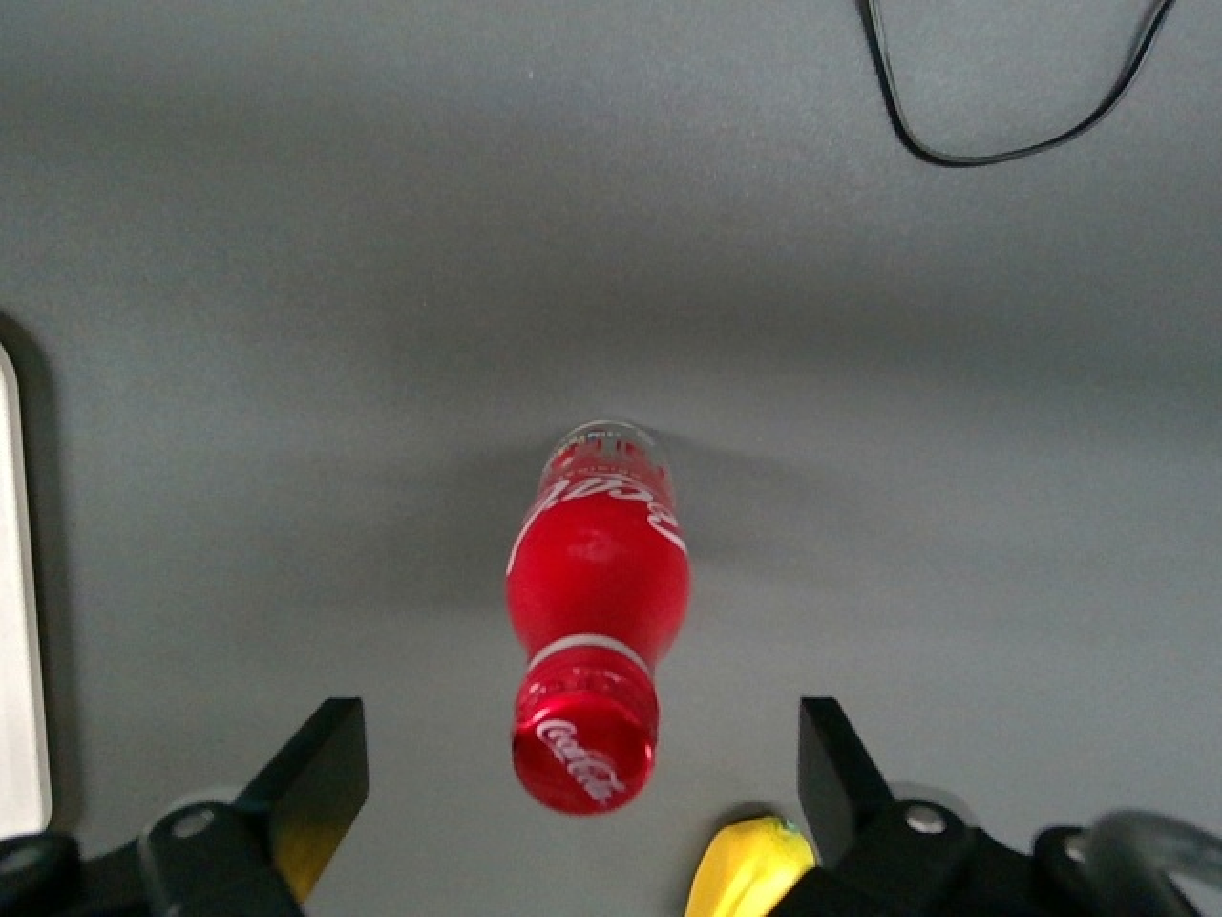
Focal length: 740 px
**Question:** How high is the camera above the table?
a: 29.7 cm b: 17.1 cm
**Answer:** a

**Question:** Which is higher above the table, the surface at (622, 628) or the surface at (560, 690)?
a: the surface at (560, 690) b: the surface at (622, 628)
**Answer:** a

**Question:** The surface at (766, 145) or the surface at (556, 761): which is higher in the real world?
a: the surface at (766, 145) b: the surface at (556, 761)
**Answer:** b

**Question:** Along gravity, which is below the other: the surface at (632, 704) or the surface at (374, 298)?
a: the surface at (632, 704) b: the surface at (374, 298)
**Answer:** b

